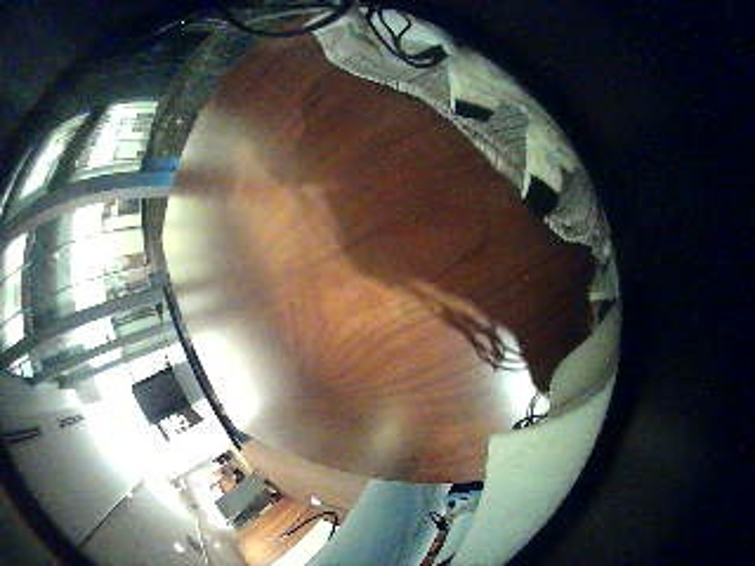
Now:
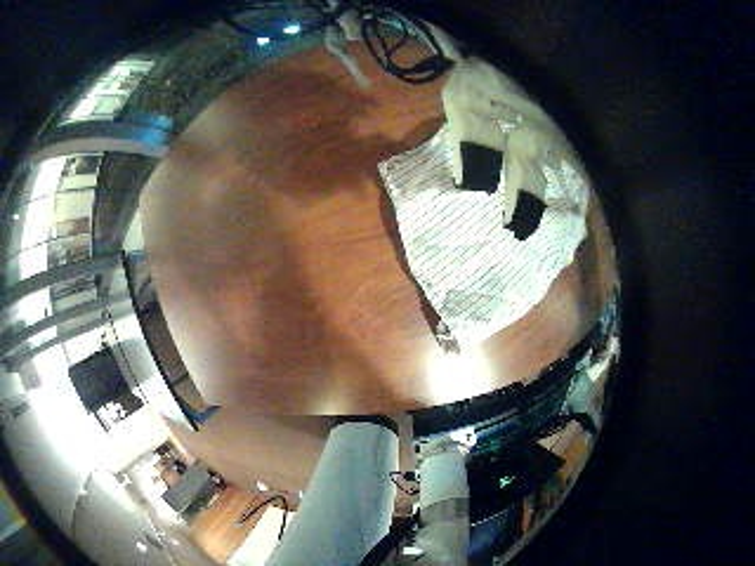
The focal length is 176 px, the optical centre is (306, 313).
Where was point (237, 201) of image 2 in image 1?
[214, 237]
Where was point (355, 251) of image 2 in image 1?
[326, 274]
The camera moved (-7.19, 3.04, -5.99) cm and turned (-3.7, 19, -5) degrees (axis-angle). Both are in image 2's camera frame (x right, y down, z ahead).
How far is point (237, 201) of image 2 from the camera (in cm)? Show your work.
Same point in image 1: (214, 237)
Lens distortion: too large to triangulate
Estimated depth ≈ 20.5 cm
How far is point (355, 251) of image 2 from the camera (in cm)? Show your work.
Same point in image 1: (326, 274)
Lens distortion: small
Corrected for the turn = (326, 274) rotated by (3.7, -19, 5) degrees = (271, 260)
Parallax in x = 271 - 355 = -84 px
Pixels from centre = 271 - 306 = -35 px
Depth = (focal length * move right - pixels from centre * move ahead) / parallax = (176 * (-7.19) - (-35) * (-5.99)) / (-84) = (-1265.44 - 209.65) / (-84) = -1475.09 / (-84) = 17.6 cm
